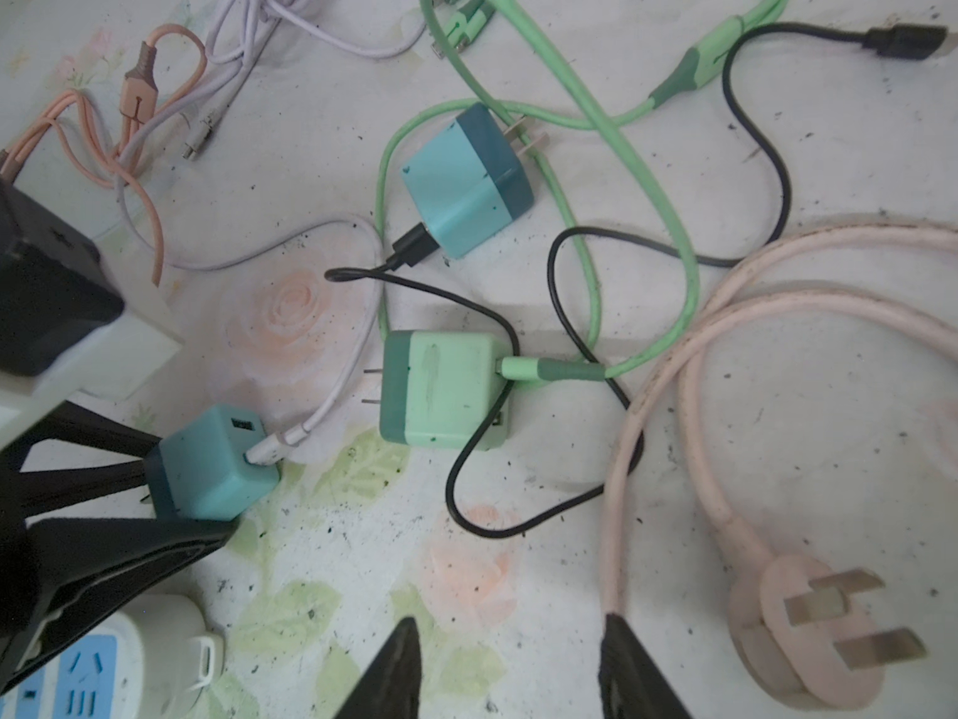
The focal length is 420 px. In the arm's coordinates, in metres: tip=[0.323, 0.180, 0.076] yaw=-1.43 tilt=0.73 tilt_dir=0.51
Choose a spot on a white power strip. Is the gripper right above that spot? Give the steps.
White power strip: pixel (122, 684)
Where the gripper would land: (560, 579)
Gap right in the picture ≈ -0.177 m
Gap up in the picture ≈ -0.042 m
Picture right, in the arm's axes = (cos(yaw), sin(yaw)) = (cos(-1.43), sin(-1.43)) = (0.140, -0.990)
Picture up, in the arm's axes = (-sin(yaw), cos(yaw)) = (0.990, 0.140)
Move = gap right · picture right + gap up · picture up = -0.177 · (0.140, -0.990) + (-0.042) · (0.990, 0.140) = (-0.066, 0.169) m
New position = tip + move = (0.323, 0.180) + (-0.066, 0.169) = (0.257, 0.349) m
Distance to move = √((-0.066)² + 0.169²) = 0.181 m
Lined up (within 0.02 m)? 0.181 ≥ 0.02, so no
